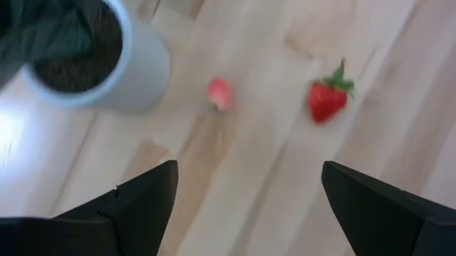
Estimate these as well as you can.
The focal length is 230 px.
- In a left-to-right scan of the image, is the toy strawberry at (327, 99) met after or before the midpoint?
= after
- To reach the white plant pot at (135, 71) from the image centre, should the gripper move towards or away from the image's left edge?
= towards
